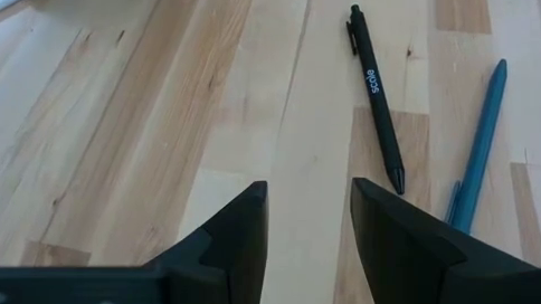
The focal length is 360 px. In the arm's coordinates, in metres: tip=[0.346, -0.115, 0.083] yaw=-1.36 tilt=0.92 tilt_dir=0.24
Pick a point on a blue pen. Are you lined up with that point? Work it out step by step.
Blue pen: at (477, 146)
Spot straight below the gripper: (302, 265)
Gap right in the image ≈ 0.104 m
Gap up in the image ≈ 0.062 m
Image right, in the arm's axes = (cos(yaw), sin(yaw)) = (cos(-1.36), sin(-1.36)) = (0.209, -0.978)
Image up, in the arm's axes = (-sin(yaw), cos(yaw)) = (0.978, 0.209)
Move = gap right × image right + gap up × image up = 0.104 × (0.209, -0.978) + 0.062 × (0.978, 0.209) = (0.082, -0.089) m
Target = tip + move = (0.346, -0.115) + (0.082, -0.089) = (0.428, -0.204) m
Distance to move = √(0.082² + (-0.089)²) = 0.121 m
Lined up (within 0.02 m)? 0.121 ≥ 0.02, so no
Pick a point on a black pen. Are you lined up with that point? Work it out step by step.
Black pen: at (376, 96)
Spot straight below the gripper: (302, 265)
Gap right in the image ≈ 0.051 m
Gap up in the image ≈ 0.099 m
Image right, in the arm's axes = (cos(yaw), sin(yaw)) = (cos(-1.36), sin(-1.36)) = (0.209, -0.978)
Image up, in the arm's axes = (-sin(yaw), cos(yaw)) = (0.978, 0.209)
Move = gap right × image right + gap up × image up = 0.051 × (0.209, -0.978) + 0.099 × (0.978, 0.209) = (0.107, -0.029) m
Target = tip + move = (0.346, -0.115) + (0.107, -0.029) = (0.453, -0.144) m
Distance to move = √(0.107² + (-0.029)²) = 0.111 m
Lined up (within 0.02 m)? 0.111 ≥ 0.02, so no
